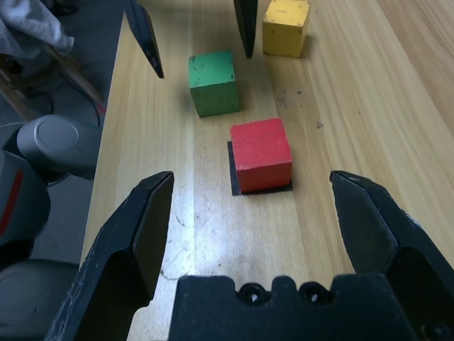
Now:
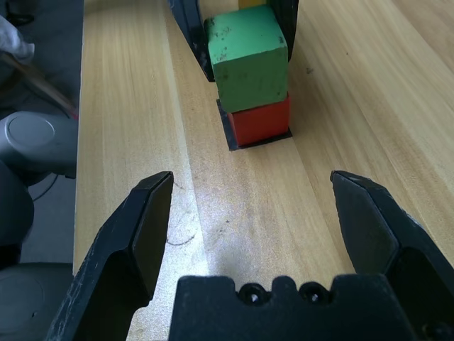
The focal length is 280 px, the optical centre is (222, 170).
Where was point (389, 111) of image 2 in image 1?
[392, 178]
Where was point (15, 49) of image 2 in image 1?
[56, 41]
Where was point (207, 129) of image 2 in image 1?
[213, 171]
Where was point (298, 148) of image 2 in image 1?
[296, 203]
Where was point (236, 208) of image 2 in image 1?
[228, 255]
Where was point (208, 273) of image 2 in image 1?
hidden
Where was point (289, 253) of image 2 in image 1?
hidden
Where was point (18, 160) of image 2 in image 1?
[42, 159]
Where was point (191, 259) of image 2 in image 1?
hidden
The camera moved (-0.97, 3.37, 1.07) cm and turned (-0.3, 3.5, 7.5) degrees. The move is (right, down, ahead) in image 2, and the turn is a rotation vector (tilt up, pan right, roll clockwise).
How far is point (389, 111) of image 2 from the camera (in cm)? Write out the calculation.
Same point in image 1: (392, 178)
Lens distortion: small
With the camera's turn undone = (392, 178) rotated by (0.3, -3.5, -7.5) degrees = (369, 156)
Disparity in y = 156 − 111 = 45 px
Pixels from centre = 156 − 170 = -14 px
Depth = (focal length × move down − pixels from centre × move ahead) / disparity = (280 × 3.37 − (-14) × 1.07) / 45 = (943.6 − (-14.98)) / 45 = 958.58 / 45 = 21.3 cm
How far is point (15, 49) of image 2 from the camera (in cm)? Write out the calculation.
Same point in image 1: (56, 41)
Lens distortion: small
With the camera's turn undone = (56, 41) rotated by (0.3, -3.5, -7.5) degrees = (15, 59)
Disparity in y = 59 − 49 = 10 px
Pixels from centre = 59 − 170 = -111 px
Depth = (focal length × move down − pixels from centre × move ahead) / disparity = (280 × 3.37 − (-111) × 1.07) / 10 = (943.6 − (-118.77)) / 10 = 1062.37 / 10 = 106.2 cm
